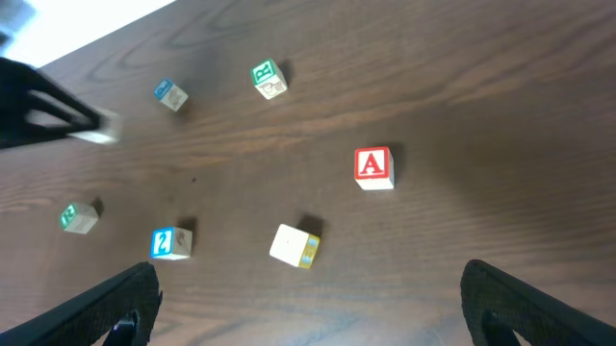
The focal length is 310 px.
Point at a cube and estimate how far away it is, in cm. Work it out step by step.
Position in the image: (295, 243)
Opposite edges: (274, 239), (315, 255)
Size in the image = √((315 − 274)² + (255 − 239)²) = 44 px
Physical size ≈ 4.1 cm
Depth = focal length × physical size ÷ size in the image = 310 × 4.1 ÷ 44 = 28.9 cm
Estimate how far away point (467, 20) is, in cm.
31.7
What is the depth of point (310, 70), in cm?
37.7
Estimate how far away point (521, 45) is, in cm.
28.7
